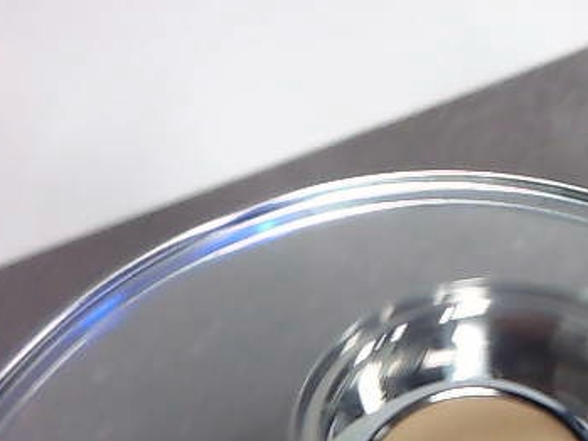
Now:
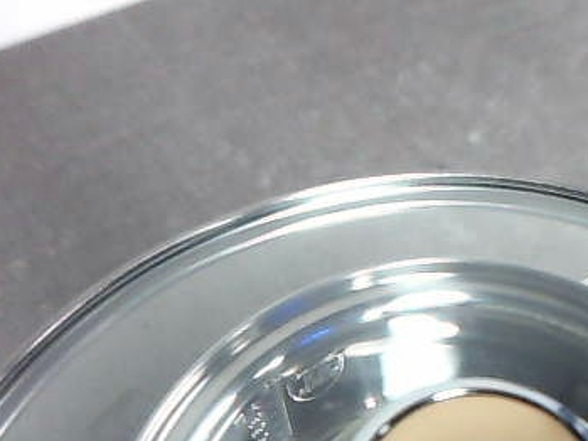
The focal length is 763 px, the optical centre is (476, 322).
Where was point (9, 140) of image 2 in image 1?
hidden
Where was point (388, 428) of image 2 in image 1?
moved
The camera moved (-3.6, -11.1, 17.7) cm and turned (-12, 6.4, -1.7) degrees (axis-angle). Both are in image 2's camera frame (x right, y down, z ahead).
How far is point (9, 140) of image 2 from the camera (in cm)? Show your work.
Same point in image 1: hidden, so can't triangulate
Estimated depth ~ 52.5 cm
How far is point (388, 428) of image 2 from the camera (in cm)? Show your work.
Same point in image 1: it moved, so can't triangulate
Estimated depth ~ 11.5 cm
